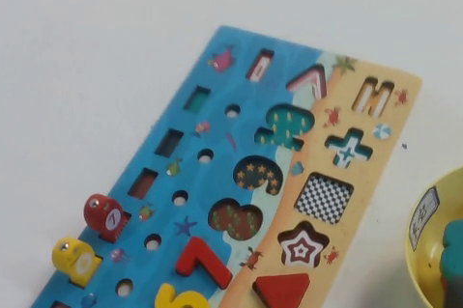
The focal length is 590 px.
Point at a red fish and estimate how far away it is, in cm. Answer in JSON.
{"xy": [106, 216], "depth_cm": 39.8}
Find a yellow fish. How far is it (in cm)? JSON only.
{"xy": [77, 259], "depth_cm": 38.4}
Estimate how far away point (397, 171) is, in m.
0.41
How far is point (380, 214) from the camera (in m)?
0.40
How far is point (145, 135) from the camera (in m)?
0.47
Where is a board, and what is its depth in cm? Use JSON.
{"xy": [220, 84], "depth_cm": 48.2}
